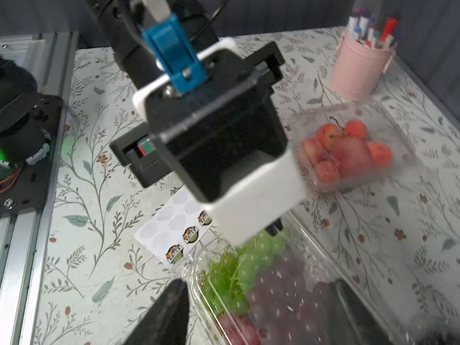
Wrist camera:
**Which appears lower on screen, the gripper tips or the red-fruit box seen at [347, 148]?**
the gripper tips

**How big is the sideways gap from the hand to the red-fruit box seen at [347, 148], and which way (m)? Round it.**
right 0.13

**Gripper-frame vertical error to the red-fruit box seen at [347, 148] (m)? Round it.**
down 0.12

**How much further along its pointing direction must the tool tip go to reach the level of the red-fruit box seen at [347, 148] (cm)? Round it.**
32

